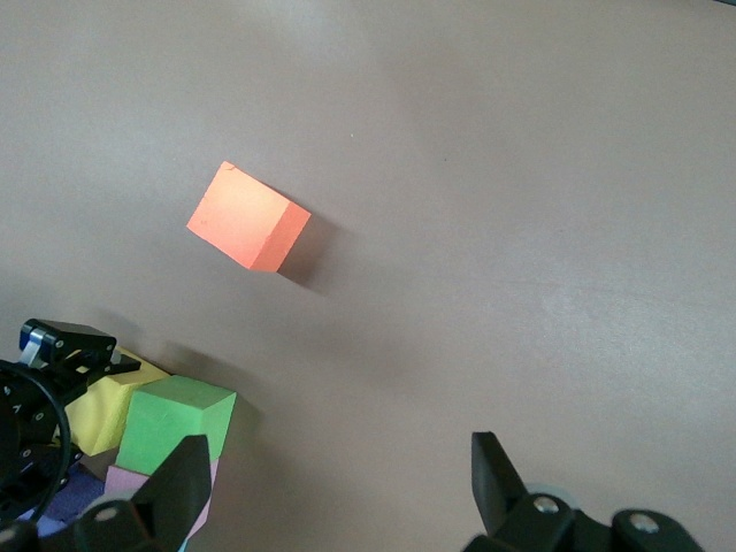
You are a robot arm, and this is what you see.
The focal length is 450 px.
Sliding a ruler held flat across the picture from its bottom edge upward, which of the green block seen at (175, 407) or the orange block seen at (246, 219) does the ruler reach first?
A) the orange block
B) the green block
B)
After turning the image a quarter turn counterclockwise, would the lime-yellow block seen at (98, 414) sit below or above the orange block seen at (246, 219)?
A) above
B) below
B)
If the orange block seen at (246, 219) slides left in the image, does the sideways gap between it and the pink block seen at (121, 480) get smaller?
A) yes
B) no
A)
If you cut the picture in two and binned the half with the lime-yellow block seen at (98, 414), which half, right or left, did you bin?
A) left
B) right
A)
